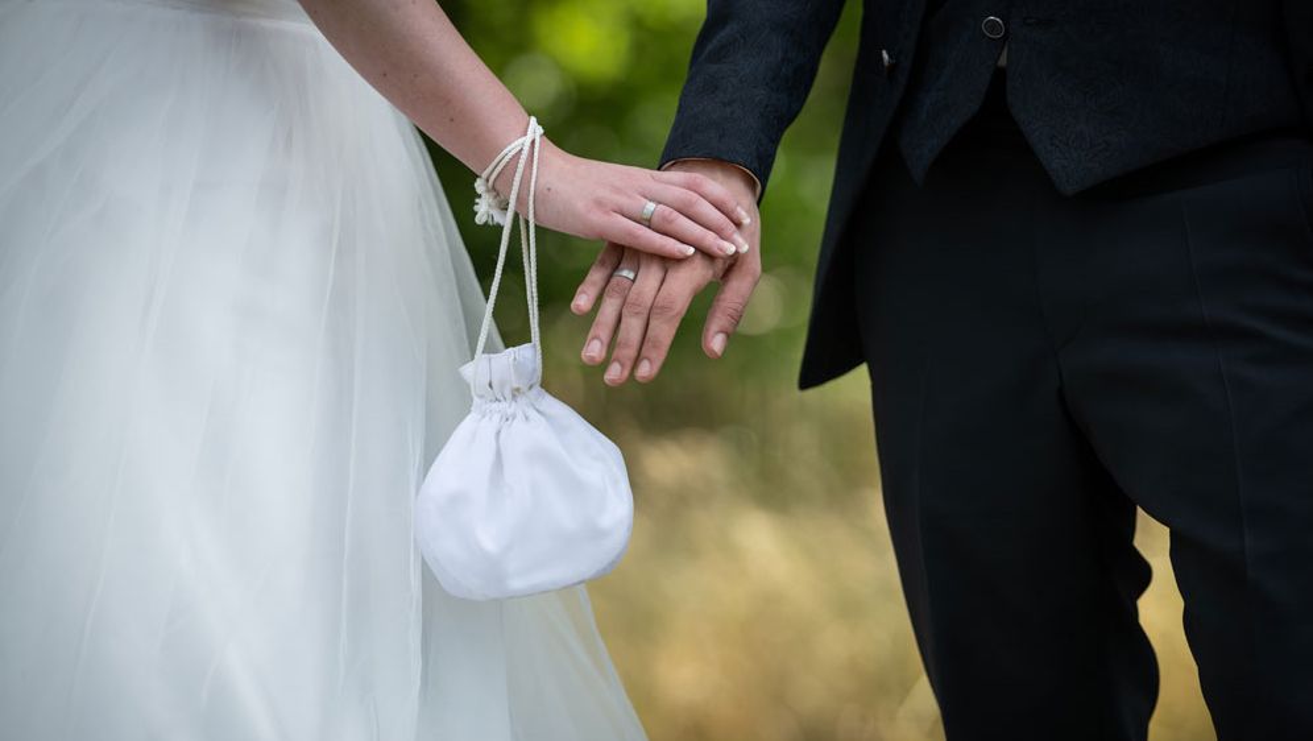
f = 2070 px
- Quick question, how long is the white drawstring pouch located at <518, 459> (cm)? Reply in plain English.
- In the real world, the longest dimension of the white drawstring pouch located at <518, 459> is about 33 cm.
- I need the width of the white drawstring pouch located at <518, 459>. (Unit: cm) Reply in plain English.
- The white drawstring pouch located at <518, 459> is approximately 13 cm in width.
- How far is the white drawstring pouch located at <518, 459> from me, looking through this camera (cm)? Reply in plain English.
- Seen from the camera, the white drawstring pouch located at <518, 459> lies at a depth of 144 cm.
